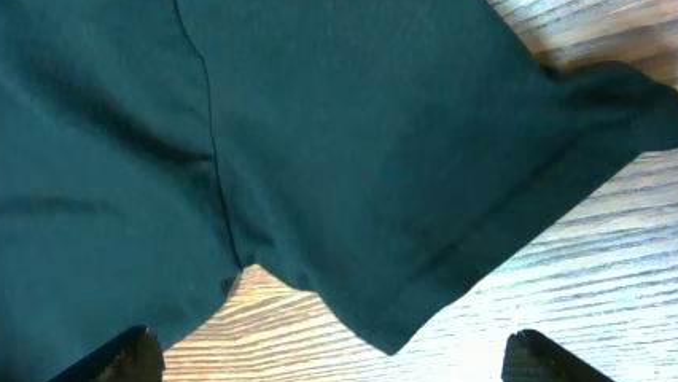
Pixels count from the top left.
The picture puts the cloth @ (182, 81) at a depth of 0.212 m.
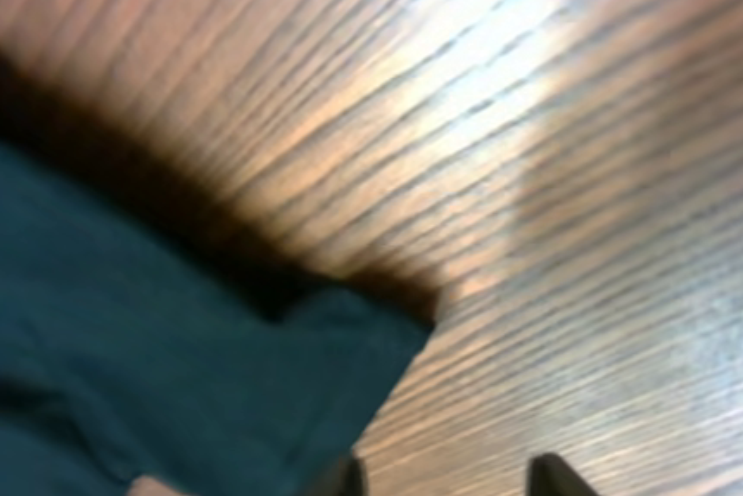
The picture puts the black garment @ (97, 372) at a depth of 0.224 m.
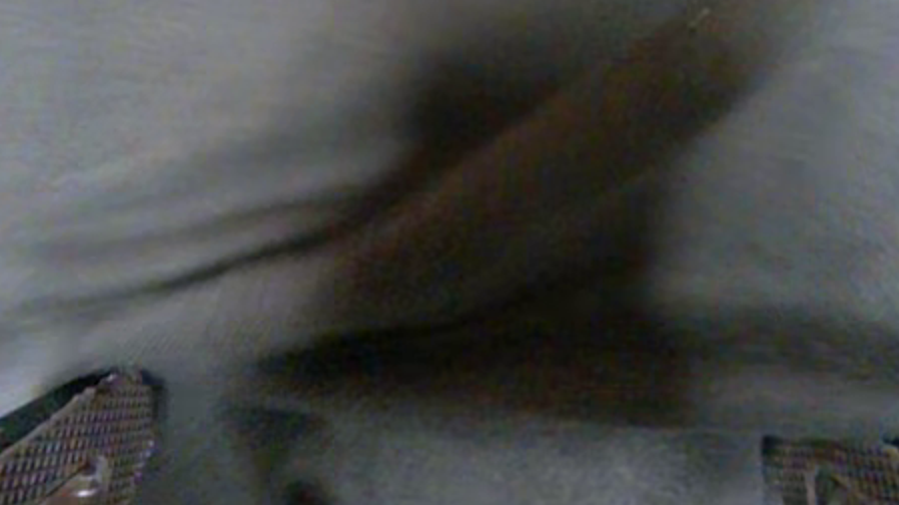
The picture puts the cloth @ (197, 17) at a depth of 0.097 m.
